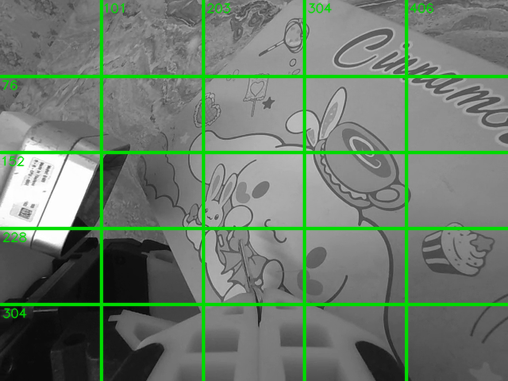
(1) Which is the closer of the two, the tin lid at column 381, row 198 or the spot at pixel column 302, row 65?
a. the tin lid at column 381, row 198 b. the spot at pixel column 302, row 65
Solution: a
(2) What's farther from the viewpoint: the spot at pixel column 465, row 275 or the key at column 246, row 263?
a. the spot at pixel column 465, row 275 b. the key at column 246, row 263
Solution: b
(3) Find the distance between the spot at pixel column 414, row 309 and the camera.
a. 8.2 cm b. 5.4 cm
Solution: a
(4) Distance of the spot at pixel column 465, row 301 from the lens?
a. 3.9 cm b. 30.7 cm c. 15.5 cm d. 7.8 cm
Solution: d
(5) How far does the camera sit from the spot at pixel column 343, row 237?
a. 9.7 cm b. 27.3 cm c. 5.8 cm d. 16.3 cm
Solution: a
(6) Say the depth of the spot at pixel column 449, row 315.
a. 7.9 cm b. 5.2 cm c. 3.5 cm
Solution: a
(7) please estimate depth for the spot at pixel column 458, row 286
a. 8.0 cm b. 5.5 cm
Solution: a
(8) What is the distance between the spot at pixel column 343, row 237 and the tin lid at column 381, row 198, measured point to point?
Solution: 1.7 cm
